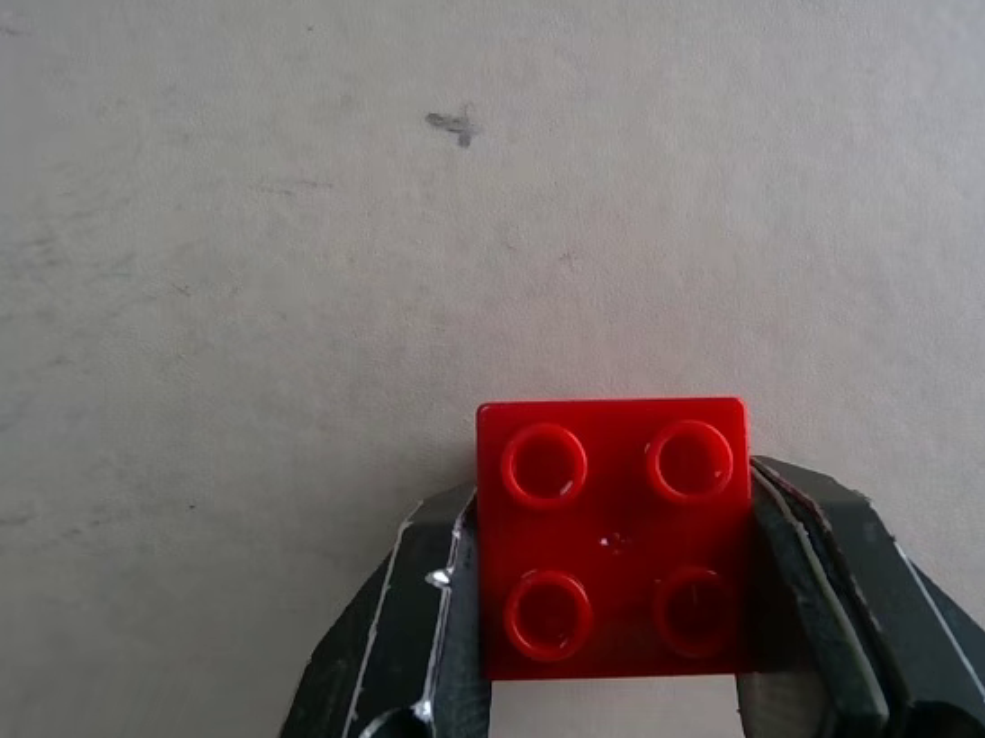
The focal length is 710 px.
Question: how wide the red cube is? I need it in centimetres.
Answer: Roughly 3cm

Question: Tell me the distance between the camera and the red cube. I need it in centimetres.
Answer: Roughly 8cm

